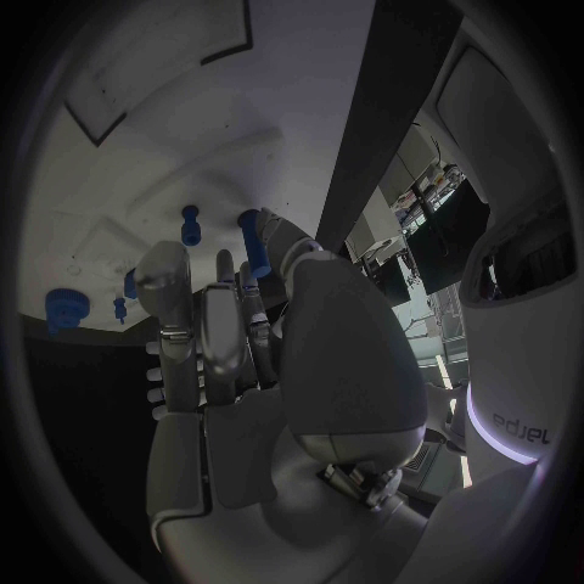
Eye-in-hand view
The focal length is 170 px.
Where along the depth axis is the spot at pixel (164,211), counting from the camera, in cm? Around 9 centimeters.
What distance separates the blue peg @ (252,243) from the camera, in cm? The blue peg @ (252,243) sits about 12 centimeters away.
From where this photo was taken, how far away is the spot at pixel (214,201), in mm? I'd say 104 millimeters.
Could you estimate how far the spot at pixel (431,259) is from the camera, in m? It's about 0.83 meters away.
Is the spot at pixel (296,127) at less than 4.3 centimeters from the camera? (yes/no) No
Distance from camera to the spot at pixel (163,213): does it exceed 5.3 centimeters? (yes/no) Yes
